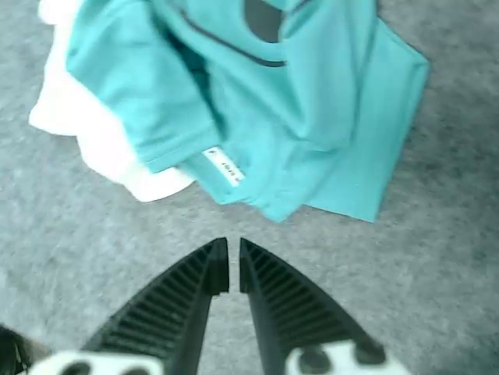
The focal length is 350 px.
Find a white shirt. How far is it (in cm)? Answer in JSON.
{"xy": [93, 141], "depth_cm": 24.2}
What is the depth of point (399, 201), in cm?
23.6
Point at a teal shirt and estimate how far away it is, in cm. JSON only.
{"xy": [266, 101], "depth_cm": 21.6}
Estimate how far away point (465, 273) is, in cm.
23.0
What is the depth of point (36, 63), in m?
0.290
